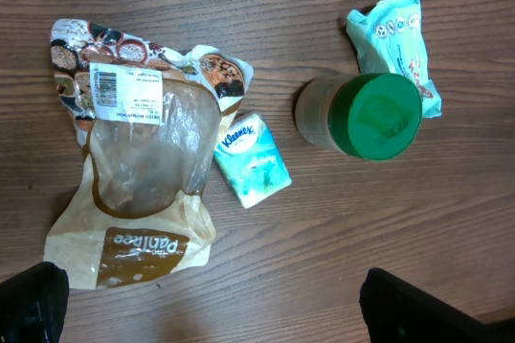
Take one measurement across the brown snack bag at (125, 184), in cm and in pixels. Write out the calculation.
Physical span ≈ 20.7 cm
Edges: (104, 288), (154, 43)
Apparent span = √((154 - 104)² + (288 - 43)²) = 250 px
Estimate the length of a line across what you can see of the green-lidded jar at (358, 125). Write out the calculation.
Physical span ≈ 6.2 cm
Edges: (358, 75), (358, 156)
Apparent span = 156 - 75 = 81 px
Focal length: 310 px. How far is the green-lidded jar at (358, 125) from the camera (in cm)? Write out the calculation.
Distance = focal length × physical span / apparent span = 310 × 6.2 / 81 = 23.7 cm
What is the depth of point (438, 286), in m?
0.41
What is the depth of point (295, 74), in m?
0.29
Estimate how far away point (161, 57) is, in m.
0.22
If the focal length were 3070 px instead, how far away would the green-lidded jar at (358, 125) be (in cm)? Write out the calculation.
Distance = focal length × physical span / apparent span = 3070 × 6.2 / 81 = 235.0 cm
